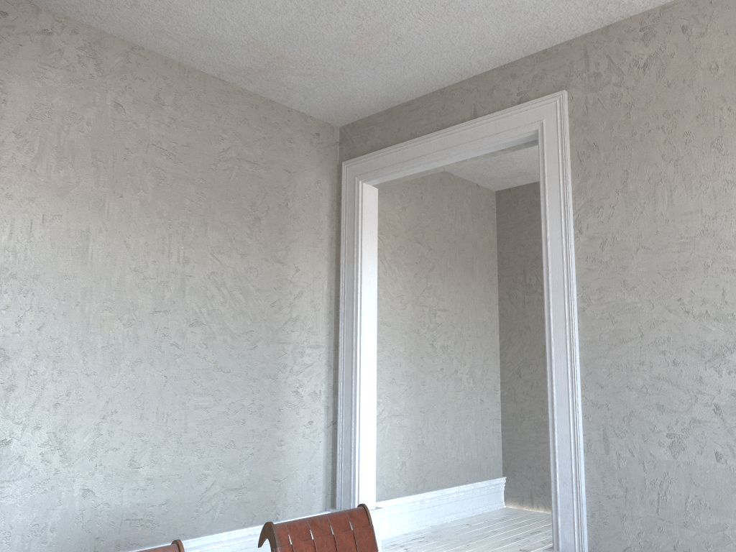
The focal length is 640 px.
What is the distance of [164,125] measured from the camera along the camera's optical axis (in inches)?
160

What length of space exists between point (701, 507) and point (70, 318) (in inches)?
134

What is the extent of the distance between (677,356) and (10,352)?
3413mm

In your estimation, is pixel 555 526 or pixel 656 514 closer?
pixel 656 514

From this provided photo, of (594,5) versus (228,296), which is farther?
(228,296)

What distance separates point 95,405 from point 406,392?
105 inches

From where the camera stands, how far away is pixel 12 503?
126 inches

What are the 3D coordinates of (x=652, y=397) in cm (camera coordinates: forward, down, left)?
(331, 63, -133)

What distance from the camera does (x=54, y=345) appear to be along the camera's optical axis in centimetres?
342

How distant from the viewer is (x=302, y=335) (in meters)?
4.72

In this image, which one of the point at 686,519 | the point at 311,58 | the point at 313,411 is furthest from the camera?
the point at 313,411

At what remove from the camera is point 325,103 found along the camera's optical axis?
4.81 m

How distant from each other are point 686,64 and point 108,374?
3.62 meters

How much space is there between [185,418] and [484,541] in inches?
100

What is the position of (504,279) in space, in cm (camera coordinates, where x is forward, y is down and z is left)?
(676, 4, -115)

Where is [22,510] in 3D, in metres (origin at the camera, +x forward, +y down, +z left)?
(3.23, 1.19, 1.89)

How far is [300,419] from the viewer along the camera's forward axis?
182 inches

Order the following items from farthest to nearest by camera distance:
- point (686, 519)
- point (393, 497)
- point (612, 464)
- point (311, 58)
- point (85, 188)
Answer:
point (393, 497), point (311, 58), point (85, 188), point (612, 464), point (686, 519)

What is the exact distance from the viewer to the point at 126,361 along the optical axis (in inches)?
146

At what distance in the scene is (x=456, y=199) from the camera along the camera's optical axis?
21.0ft

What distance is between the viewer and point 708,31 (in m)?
3.35

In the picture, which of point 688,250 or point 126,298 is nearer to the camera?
point 688,250

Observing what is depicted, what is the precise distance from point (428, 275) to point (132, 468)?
3.10 meters
